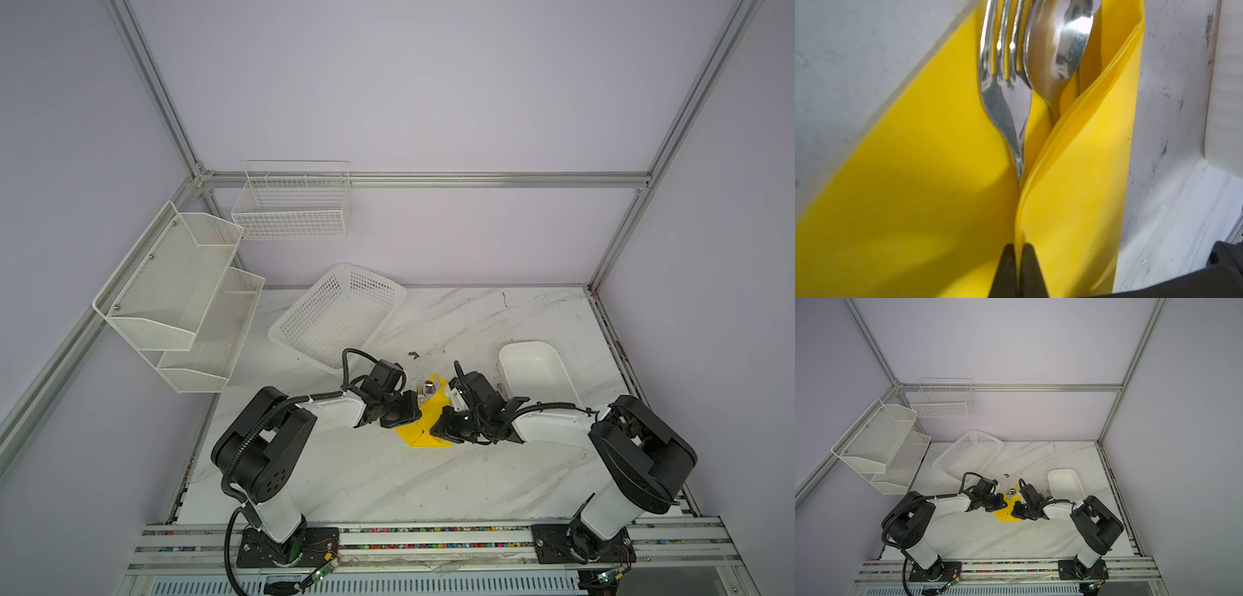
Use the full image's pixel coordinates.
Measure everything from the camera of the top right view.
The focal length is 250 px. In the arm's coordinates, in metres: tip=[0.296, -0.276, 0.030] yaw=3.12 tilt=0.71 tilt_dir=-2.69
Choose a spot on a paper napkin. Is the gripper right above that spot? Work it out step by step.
Paper napkin: at (909, 187)
Going straight down, the gripper lands at: (999, 245)
Gap right in the picture ≈ -0.033 m
Gap up in the picture ≈ 0.032 m
Picture right, in the arm's axes = (cos(yaw), sin(yaw)) = (cos(3.12), sin(3.12)) = (-1.000, 0.022)
Picture up, in the arm's axes = (-sin(yaw), cos(yaw)) = (-0.022, -1.000)
Move = gap right × picture right + gap up × picture up = -0.033 × (-1.000, 0.022) + 0.032 × (-0.022, -1.000) = (0.032, -0.033) m
New position = tip + move = (0.296, -0.276) + (0.032, -0.033) = (0.328, -0.309) m
Length of the move = √(0.032² + (-0.033)²) = 0.046 m
Lined up (within 0.02 m)? 0.046 ≥ 0.02, so no
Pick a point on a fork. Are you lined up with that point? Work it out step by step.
Fork: at (1005, 53)
Going straight down, the gripper lands at: (999, 245)
Gap right in the picture ≈ 0.001 m
Gap up in the picture ≈ 0.072 m
Picture right, in the arm's axes = (cos(yaw), sin(yaw)) = (cos(3.12), sin(3.12)) = (-1.000, 0.022)
Picture up, in the arm's axes = (-sin(yaw), cos(yaw)) = (-0.022, -1.000)
Move = gap right × picture right + gap up × picture up = 0.001 × (-1.000, 0.022) + 0.072 × (-0.022, -1.000) = (-0.003, -0.072) m
New position = tip + move = (0.296, -0.276) + (-0.003, -0.072) = (0.293, -0.348) m
Length of the move = √((-0.003)² + (-0.072)²) = 0.072 m
Lined up (within 0.02 m)? 0.072 ≥ 0.02, so no
